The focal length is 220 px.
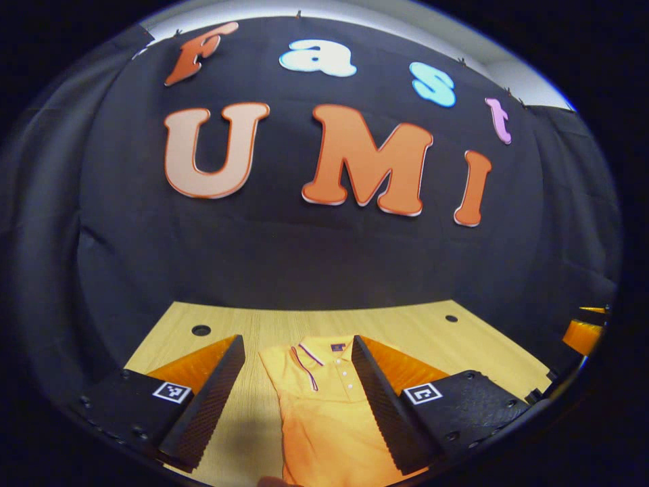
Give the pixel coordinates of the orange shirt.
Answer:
(325,412)

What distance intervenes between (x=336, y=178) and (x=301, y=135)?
0.492 feet

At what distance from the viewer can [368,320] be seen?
603mm

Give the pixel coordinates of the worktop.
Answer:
[474, 338]

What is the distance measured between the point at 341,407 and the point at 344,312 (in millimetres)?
392

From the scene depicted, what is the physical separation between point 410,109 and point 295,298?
0.73 meters

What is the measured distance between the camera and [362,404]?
0.936ft

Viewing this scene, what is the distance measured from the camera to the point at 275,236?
544 mm

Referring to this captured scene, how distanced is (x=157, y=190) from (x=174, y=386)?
22.49 inches

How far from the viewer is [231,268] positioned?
1.788 feet

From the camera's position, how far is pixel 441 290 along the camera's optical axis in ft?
2.34

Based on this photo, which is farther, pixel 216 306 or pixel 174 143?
pixel 216 306

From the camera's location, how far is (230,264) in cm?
54.2

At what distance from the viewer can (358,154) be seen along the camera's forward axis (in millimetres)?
502

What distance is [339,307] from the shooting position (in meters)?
0.66

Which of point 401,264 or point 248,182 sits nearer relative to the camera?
point 248,182

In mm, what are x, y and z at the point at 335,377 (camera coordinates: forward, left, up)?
(361, -32, -308)

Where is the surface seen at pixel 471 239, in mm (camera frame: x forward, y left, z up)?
(654, -536, 18)
